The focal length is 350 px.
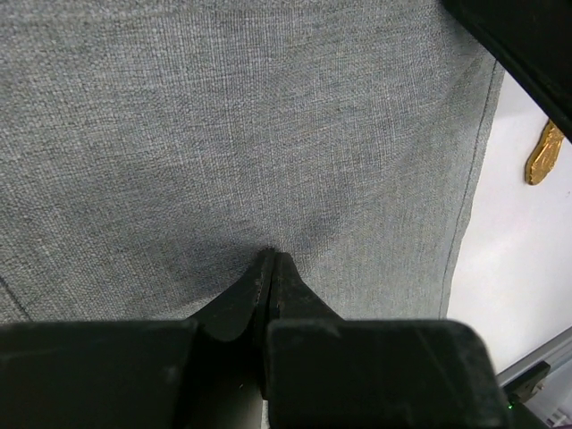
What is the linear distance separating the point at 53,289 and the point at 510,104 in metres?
0.223

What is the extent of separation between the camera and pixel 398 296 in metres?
0.214

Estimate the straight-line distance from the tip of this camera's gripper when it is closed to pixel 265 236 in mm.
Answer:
12

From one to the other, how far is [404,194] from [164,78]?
0.120m

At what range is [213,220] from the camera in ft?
0.419

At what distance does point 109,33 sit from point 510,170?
222 millimetres

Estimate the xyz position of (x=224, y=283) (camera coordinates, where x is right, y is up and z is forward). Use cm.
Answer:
(-2.6, -2.7, 14.5)

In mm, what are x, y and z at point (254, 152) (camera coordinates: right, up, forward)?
(-12, 24, 123)

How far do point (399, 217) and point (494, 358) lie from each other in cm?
29.4

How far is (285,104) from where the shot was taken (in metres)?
0.121

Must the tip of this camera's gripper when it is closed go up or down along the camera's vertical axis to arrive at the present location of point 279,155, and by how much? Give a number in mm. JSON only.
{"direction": "up", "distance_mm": 40}

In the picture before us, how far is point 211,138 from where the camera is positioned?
0.114m

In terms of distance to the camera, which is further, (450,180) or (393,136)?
(450,180)

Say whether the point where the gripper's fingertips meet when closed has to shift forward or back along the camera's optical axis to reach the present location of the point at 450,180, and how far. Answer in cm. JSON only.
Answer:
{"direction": "forward", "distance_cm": 3.4}

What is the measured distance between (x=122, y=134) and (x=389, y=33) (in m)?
0.098

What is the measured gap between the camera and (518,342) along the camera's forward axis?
1.256 feet

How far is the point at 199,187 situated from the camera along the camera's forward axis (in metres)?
0.119

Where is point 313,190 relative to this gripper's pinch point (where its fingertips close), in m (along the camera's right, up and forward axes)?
(0.016, 0.028, -0.006)

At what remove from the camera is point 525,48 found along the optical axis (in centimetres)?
10.8

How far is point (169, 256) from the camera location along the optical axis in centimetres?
12.7

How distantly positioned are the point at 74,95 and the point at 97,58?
0.037 feet

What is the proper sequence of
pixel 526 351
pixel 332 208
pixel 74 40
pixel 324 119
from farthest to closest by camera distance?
1. pixel 526 351
2. pixel 332 208
3. pixel 324 119
4. pixel 74 40

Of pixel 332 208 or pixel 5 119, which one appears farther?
pixel 332 208

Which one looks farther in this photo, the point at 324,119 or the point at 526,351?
the point at 526,351

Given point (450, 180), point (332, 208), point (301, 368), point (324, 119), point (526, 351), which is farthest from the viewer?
point (526, 351)

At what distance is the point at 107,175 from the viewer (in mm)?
104

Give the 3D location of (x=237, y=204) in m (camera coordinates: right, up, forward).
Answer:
(-0.019, 0.006, 0.129)
